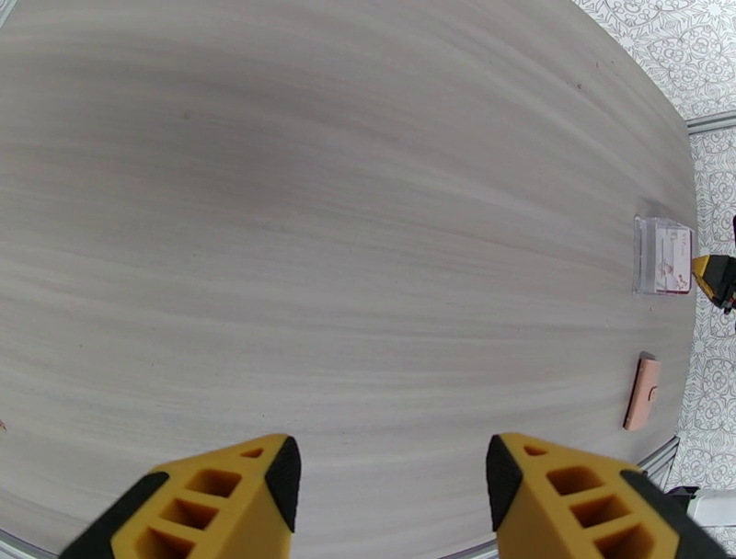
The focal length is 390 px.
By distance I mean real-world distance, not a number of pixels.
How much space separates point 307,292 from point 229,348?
0.202 feet

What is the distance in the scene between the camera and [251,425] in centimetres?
22.2

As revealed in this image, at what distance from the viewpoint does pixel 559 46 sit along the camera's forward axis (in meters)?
0.395

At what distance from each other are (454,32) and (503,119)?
0.321ft

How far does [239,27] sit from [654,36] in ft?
2.058

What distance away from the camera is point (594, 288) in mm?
393

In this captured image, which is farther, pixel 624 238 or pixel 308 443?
pixel 624 238

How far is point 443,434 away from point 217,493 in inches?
9.91

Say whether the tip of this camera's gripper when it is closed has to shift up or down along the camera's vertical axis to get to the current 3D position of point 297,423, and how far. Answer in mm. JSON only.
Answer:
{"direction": "down", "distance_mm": 51}

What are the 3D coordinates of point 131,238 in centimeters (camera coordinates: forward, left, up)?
(19.1, 14.7, 2.0)

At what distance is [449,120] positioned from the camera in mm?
299

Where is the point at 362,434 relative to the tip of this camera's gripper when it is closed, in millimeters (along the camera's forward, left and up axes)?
(168, 14, -67)

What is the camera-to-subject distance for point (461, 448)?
30.0 centimetres

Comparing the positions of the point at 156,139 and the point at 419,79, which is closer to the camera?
the point at 156,139

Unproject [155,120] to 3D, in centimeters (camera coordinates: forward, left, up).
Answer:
(19.6, 14.1, 9.4)

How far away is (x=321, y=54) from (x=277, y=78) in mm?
41

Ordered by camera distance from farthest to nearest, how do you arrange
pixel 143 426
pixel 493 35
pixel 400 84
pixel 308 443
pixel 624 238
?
1. pixel 624 238
2. pixel 493 35
3. pixel 400 84
4. pixel 308 443
5. pixel 143 426

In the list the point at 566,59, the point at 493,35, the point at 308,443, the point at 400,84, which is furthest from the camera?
the point at 566,59

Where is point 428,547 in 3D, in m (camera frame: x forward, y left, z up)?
(0.285, -0.045, -0.255)

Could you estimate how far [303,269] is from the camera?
0.795 feet

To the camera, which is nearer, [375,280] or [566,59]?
[375,280]

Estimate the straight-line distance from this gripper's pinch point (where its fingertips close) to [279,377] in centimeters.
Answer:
15.8

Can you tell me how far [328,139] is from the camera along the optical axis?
0.250 meters

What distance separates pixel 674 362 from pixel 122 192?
0.840 metres

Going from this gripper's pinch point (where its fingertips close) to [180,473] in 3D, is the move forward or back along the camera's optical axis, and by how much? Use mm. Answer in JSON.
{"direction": "back", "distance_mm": 28}

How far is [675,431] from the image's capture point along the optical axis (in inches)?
23.74

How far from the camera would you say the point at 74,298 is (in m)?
0.172
